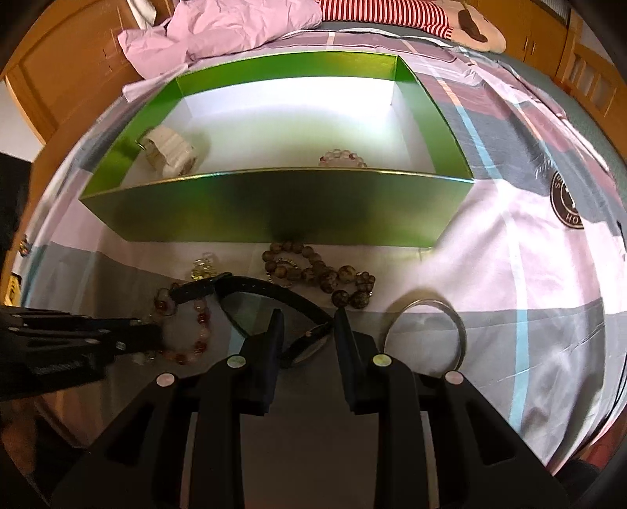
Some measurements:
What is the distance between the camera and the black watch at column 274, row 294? ~15.1 centimeters
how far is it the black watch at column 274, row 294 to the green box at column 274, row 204 ~5.7 centimeters
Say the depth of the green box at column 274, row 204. ~13.1 centimeters
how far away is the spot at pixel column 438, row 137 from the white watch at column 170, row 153 ~21.1 centimeters
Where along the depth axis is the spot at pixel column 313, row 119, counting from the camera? ~23.9 centimeters
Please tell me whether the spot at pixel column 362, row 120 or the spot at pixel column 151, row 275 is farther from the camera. The spot at pixel column 362, row 120
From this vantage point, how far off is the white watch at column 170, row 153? ~16.9 centimeters
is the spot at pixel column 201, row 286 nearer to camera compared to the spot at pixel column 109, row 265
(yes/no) Yes
